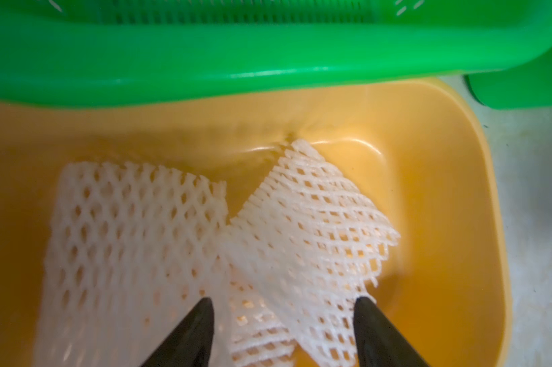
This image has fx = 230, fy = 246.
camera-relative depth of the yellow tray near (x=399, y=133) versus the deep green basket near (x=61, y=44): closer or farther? Farther.
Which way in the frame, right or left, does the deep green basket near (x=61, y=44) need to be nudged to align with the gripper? Right.
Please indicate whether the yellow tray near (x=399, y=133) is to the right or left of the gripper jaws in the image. Right.
